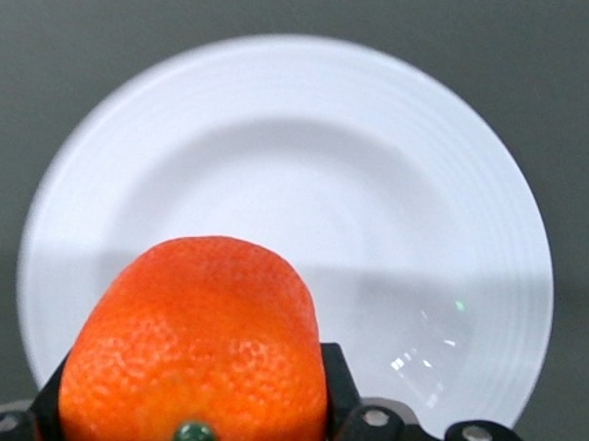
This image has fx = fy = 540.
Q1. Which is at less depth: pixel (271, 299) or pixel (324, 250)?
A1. pixel (271, 299)

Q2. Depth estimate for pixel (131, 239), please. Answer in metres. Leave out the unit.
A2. 0.225

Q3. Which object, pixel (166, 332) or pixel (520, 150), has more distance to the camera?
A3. pixel (520, 150)

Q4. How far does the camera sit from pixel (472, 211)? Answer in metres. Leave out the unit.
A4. 0.232

